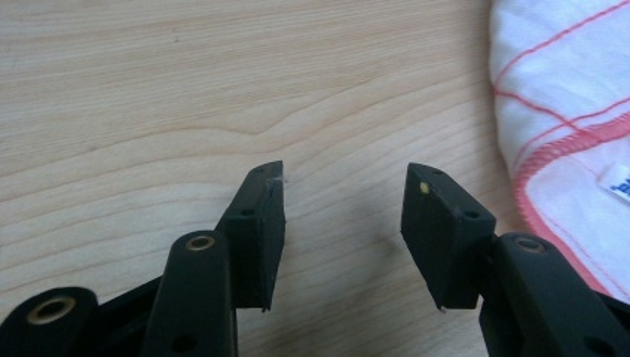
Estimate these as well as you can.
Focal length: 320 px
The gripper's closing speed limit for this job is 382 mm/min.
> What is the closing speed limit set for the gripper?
The closing speed limit is 382 mm/min.
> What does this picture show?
Two black gripper fingers are held open above a pale wood-grain surface, with a white cloth with red lines and a red edge at the right.
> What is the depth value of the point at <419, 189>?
Roughly 8.7 centimetres.
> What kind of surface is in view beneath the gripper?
It is a light-coloured surface with a wood grain.
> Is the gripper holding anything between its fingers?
No, nothing.
